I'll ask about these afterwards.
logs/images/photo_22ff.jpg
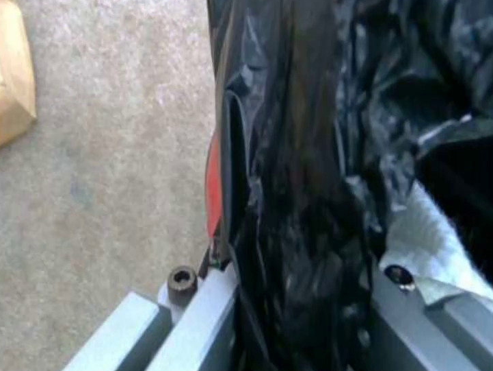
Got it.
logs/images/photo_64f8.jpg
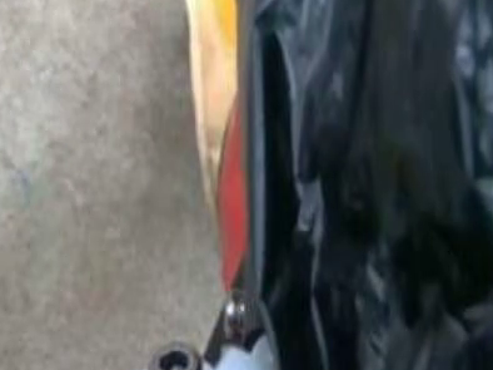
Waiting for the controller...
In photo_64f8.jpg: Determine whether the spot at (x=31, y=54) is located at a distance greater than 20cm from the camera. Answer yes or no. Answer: yes
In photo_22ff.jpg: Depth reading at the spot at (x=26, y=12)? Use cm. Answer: roughly 43.7cm
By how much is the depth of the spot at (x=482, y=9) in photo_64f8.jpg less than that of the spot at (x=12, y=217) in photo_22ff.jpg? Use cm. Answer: 29.7cm
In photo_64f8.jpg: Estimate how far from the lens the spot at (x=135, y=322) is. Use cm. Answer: roughly 37.5cm
